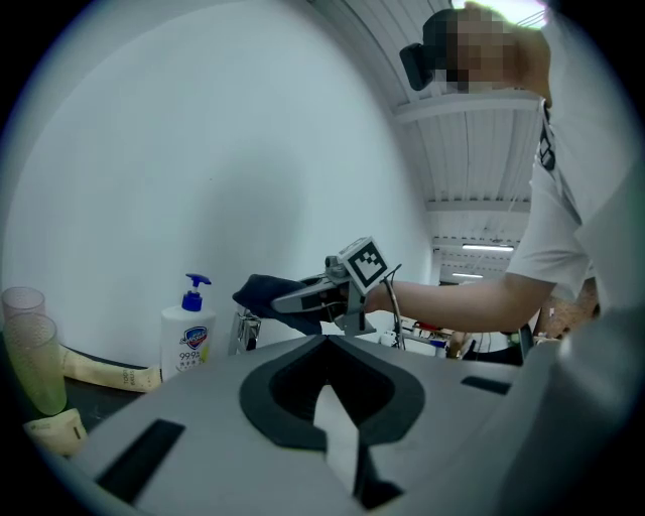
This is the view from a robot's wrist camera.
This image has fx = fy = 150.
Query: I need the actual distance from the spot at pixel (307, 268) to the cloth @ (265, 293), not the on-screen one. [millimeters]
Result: Roughly 232 millimeters
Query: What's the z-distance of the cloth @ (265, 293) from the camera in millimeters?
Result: Roughly 215 millimeters
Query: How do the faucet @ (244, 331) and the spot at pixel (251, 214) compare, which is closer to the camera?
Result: The faucet @ (244, 331)
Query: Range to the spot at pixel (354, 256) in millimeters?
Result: Roughly 216 millimeters
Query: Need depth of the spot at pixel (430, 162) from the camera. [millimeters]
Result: Roughly 1522 millimeters
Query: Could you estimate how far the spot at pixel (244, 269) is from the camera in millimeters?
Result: Roughly 315 millimeters
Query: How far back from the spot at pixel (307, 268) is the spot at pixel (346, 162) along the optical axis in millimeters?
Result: Roughly 114 millimeters
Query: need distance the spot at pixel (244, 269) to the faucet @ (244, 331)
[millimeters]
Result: Roughly 133 millimeters
